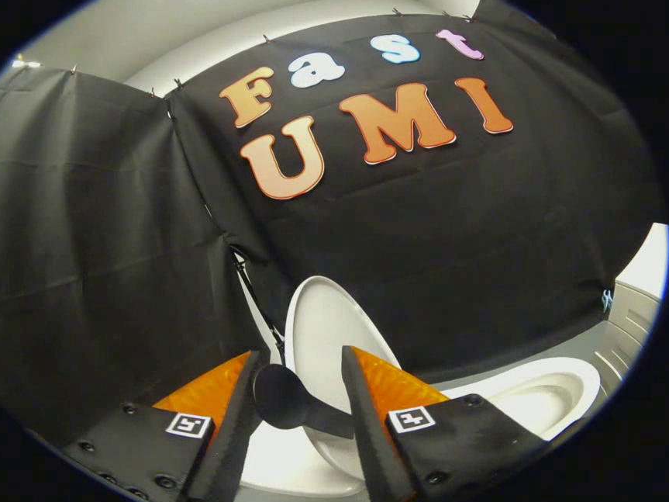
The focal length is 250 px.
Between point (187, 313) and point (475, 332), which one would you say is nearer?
point (187, 313)

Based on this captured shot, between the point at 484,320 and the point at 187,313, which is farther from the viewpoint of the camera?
the point at 484,320

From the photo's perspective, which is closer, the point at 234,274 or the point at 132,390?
the point at 132,390

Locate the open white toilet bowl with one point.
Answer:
(544, 396)

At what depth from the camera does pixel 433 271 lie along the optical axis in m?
0.96

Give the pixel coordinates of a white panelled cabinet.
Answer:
(631, 322)

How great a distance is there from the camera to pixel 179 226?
827 mm

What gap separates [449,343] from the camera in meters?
1.04

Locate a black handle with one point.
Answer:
(285, 403)

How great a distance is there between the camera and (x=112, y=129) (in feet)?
1.86

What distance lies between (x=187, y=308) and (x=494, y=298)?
1.22 meters

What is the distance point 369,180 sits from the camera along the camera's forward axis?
910 millimetres

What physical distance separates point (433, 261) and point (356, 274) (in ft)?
1.04

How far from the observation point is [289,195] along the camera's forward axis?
0.98m

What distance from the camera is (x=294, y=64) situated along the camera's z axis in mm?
817

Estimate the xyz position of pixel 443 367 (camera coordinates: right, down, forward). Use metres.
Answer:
(0.581, 0.672, 1.092)

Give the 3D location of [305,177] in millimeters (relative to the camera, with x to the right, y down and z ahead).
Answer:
(-109, -329, 945)

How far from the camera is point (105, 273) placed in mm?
483

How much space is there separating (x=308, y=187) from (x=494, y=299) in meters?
0.96

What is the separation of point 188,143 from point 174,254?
623 mm

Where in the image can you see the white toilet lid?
(327, 327)
